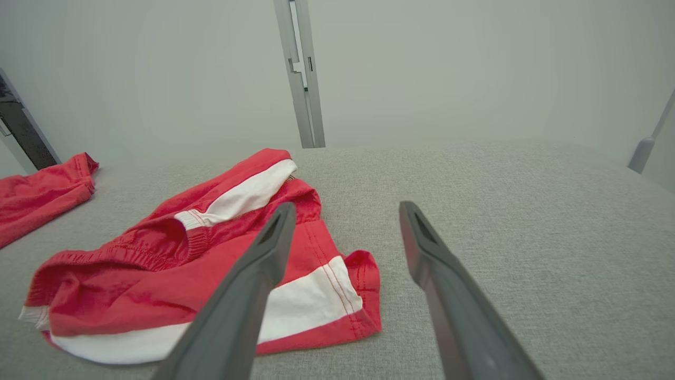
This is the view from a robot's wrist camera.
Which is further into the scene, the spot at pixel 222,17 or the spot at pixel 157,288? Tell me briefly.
The spot at pixel 222,17 is further away.
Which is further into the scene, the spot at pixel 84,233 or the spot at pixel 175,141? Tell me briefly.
The spot at pixel 175,141 is further away.
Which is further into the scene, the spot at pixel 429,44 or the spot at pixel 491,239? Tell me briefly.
The spot at pixel 429,44 is further away.
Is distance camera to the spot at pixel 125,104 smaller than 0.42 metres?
no
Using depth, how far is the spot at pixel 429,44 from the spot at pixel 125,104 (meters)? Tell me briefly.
Approximately 0.918 metres.
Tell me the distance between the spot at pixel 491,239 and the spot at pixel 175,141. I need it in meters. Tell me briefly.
Somewhere around 0.932 metres.
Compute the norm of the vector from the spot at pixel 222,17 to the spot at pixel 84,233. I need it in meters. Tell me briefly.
Looks like 0.599 metres.
